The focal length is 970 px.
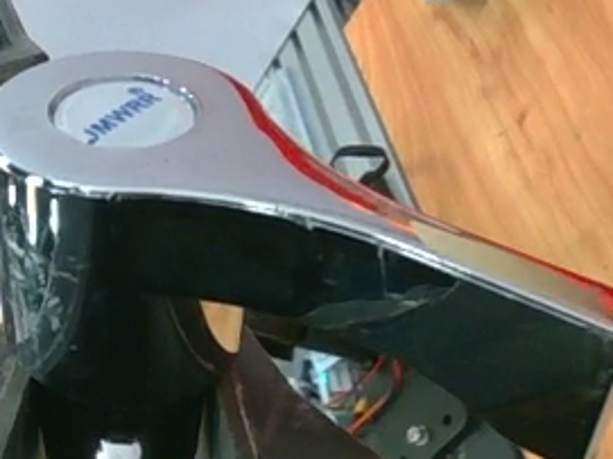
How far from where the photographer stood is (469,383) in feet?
0.285

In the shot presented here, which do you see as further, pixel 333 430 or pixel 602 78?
pixel 602 78

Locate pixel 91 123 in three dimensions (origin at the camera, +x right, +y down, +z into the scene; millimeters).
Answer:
(-21, -10, 93)

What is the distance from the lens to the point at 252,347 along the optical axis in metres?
0.121

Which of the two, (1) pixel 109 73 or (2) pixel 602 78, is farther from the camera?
(2) pixel 602 78

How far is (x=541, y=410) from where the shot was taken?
86 millimetres

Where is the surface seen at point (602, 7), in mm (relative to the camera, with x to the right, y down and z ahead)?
(146, -112, 522)

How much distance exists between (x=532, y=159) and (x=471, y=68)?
0.088m

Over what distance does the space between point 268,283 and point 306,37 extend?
725 mm

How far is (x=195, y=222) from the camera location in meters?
0.087

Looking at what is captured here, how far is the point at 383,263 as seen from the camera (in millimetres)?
85

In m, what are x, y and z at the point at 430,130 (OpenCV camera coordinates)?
(0.073, -0.062, 0.622)

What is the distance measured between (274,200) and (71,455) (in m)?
0.040

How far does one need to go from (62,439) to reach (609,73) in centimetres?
44.8

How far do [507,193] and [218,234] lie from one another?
47.6 cm

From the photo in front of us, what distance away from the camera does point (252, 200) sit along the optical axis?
0.281 ft

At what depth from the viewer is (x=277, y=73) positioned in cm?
82.4

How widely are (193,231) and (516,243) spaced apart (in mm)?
461

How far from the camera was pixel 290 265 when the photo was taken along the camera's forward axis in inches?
3.44

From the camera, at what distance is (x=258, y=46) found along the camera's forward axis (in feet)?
2.681
